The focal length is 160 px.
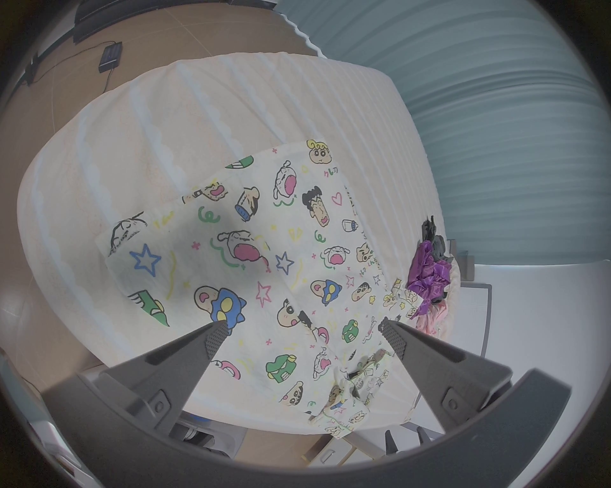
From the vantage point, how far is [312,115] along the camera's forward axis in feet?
0.838

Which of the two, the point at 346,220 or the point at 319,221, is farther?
the point at 346,220

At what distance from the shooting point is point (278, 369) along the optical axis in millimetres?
183

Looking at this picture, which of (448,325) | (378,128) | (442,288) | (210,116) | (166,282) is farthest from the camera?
(448,325)

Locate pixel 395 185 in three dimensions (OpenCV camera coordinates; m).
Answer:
(0.274, -0.177, 0.445)

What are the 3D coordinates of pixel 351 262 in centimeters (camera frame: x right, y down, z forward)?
(8.7, 3.5, 29.9)

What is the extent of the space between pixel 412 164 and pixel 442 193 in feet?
3.168

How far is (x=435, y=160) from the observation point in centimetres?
104.2

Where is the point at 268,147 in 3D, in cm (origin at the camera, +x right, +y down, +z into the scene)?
(-4.9, -13.2, 20.4)

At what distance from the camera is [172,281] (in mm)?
121

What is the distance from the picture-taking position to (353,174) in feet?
1.031

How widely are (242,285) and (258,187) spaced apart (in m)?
0.116

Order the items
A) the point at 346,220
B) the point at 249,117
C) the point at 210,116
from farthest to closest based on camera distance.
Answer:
the point at 346,220 > the point at 249,117 > the point at 210,116

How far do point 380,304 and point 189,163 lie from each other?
43.5 cm

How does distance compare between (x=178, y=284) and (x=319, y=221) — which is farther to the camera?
(x=319, y=221)

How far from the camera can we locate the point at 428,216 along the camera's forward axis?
0.701 m

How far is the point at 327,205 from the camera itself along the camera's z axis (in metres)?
0.265

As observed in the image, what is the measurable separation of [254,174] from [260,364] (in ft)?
0.760

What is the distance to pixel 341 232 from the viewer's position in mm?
280

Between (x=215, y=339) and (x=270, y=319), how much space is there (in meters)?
0.108

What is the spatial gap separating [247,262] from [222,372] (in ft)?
0.441

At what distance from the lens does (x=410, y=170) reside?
0.569m

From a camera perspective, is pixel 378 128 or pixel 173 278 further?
pixel 378 128
